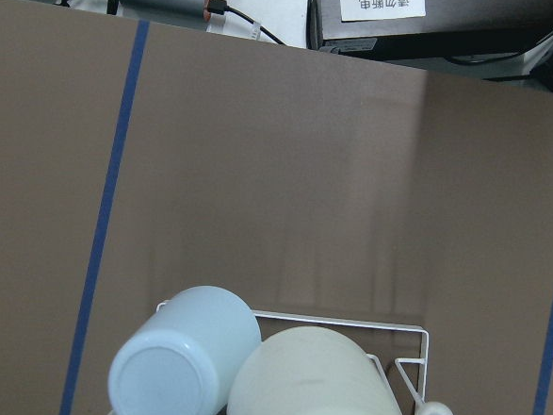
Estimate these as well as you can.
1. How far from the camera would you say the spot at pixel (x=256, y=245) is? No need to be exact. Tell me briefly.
About 0.38 m from the camera.
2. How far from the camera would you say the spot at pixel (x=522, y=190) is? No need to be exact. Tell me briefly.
About 0.37 m from the camera.
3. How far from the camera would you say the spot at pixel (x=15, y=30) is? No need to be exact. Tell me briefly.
About 0.39 m from the camera.
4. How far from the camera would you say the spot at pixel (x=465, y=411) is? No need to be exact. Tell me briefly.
About 0.37 m from the camera.
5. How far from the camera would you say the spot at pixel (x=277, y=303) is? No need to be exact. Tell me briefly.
About 0.38 m from the camera.
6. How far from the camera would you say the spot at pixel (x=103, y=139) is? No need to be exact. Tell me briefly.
About 0.39 m from the camera.
